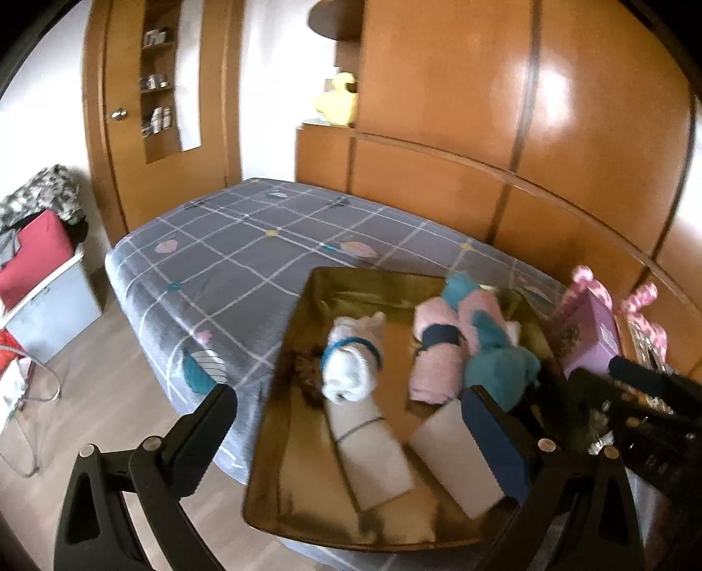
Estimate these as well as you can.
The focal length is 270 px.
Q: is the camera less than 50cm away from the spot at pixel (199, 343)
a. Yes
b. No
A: a
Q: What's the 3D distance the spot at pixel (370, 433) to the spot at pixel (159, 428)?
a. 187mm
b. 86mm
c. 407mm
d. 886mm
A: d
